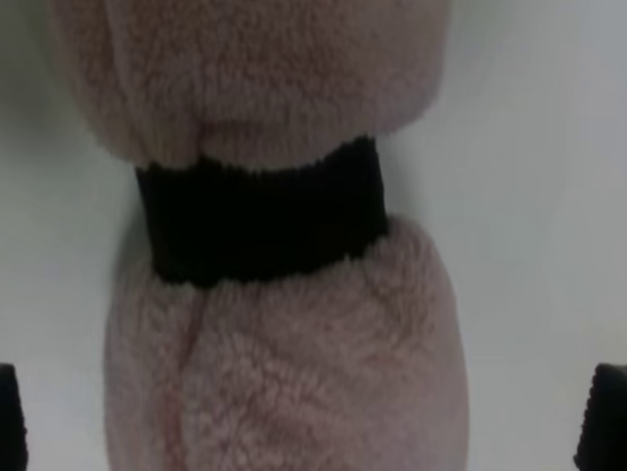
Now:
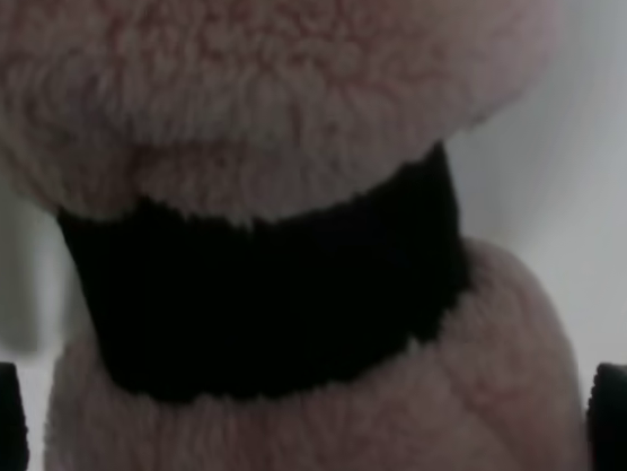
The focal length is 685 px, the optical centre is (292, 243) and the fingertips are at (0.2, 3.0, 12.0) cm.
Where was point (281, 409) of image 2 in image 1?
[268, 286]
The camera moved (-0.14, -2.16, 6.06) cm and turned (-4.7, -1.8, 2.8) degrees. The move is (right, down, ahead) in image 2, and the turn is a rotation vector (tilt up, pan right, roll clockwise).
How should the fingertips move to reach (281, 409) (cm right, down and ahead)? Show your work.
In image 1: (268, 286)
Lens distortion: small
Without the rotation = (268, 286) rotated by (4.7, 1.8, -2.8) degrees = (290, 230)
Parallax in y = 230 - 409 = -179 px
Pixels from centre = 230 - 243 = -13 px
Depth = (focal length · move down - pixels from centre · move ahead) / parallax = (685 · (-2.16) - (-13) · 6.06) / (-179) = (-1479.6 - (-78.78)) / (-179) = -1400.82 / (-179) = 7.8 cm
Right of the camera = (x - centre x) · depth / focal length = (281 - 292) · 7.8 / 685 = -0.1 cm
Down from the camera = (y - centre y) · depth / focal length = (409 - 243) · 7.8 / 685 = 1.9 cm
Offset = (right, down, depth) - fingertips = (-0.1, 1.9, 7.8) - (0.2, 3.0, 12.0) = (-0.3, -1.1, -4.2) cm
Between the fingers? no
